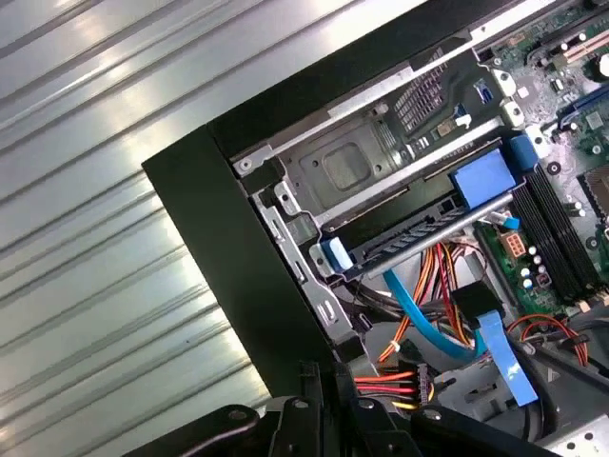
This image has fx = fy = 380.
the spot at (77, 335) distance from viewpoint - 13.7 inches
nearer to lens (the spot at (383, 128) / the spot at (310, 220)) - the spot at (310, 220)
lens-to-spot at (115, 271) distance - 13.7 inches
front-most of the spot at (579, 163), the spot at (570, 417) - the spot at (570, 417)
range to the spot at (423, 184) - 7.5 inches
3D distance between the spot at (115, 271) and the spot at (310, 220) - 9.4 inches
measured distance the spot at (383, 128) to the spot at (579, 163) - 6.8 inches
